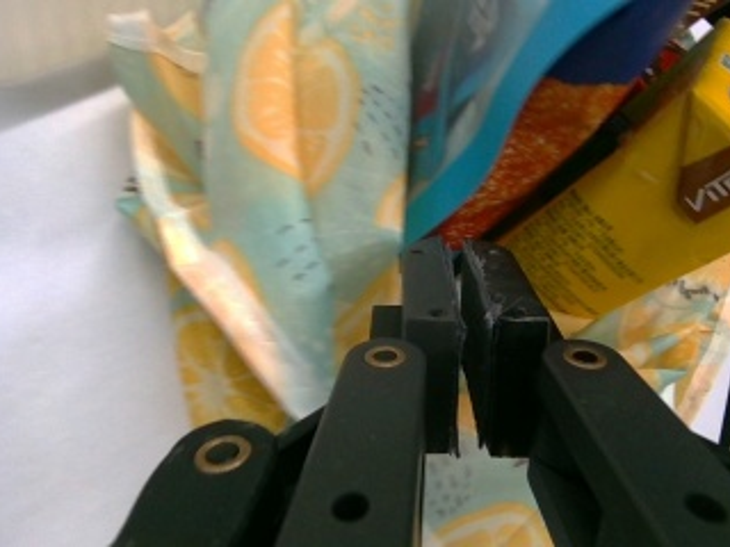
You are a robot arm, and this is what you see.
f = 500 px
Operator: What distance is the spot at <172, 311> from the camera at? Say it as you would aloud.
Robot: one hundred forty-four millimetres
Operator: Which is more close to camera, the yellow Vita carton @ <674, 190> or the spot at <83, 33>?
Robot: the yellow Vita carton @ <674, 190>
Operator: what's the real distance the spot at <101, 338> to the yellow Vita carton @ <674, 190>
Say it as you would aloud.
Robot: one hundred fifty-three millimetres
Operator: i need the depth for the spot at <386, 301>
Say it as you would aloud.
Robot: one hundred two millimetres
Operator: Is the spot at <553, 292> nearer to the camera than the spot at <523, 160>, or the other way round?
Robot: the spot at <523, 160>
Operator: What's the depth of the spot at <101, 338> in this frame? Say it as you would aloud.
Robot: one hundred thirty-eight millimetres
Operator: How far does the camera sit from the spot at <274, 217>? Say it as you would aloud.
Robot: one hundred fourteen millimetres
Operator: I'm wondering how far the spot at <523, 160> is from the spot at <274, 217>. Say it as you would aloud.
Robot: sixty-three millimetres
